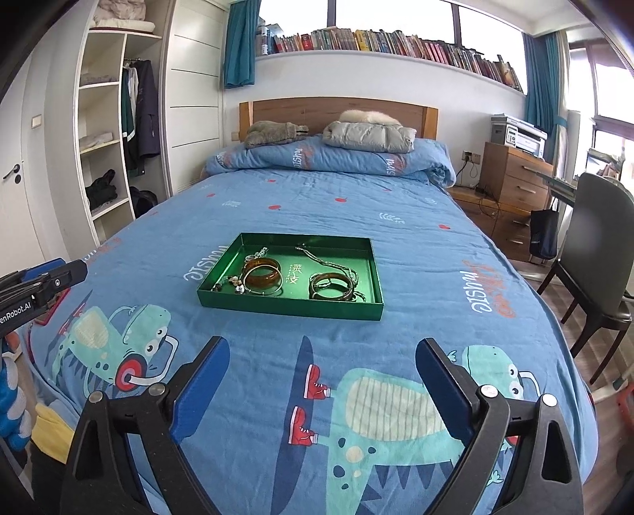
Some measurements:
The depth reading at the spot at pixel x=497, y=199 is 139 cm.
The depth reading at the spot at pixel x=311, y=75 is 146 cm.
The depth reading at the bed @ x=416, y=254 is 56 cm.
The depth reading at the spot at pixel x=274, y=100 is 158 cm.
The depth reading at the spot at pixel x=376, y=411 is 25 cm.
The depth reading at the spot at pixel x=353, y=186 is 109 cm.
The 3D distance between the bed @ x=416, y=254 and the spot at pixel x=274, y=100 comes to 177 cm.
